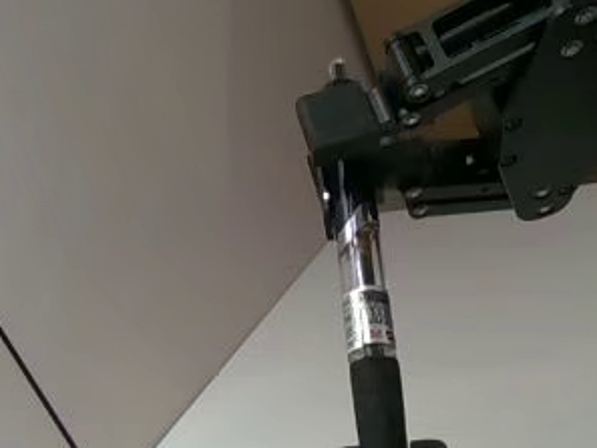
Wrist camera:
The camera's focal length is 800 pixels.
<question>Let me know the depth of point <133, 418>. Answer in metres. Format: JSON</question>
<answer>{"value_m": 0.610}</answer>
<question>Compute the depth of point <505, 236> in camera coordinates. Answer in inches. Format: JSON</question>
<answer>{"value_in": 28.9}</answer>
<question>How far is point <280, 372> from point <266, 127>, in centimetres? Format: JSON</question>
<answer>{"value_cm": 24.4}</answer>
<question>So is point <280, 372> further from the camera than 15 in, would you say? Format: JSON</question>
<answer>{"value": true}</answer>
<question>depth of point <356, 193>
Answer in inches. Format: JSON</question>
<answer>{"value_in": 7.4}</answer>
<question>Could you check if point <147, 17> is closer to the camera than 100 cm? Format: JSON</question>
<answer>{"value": true}</answer>
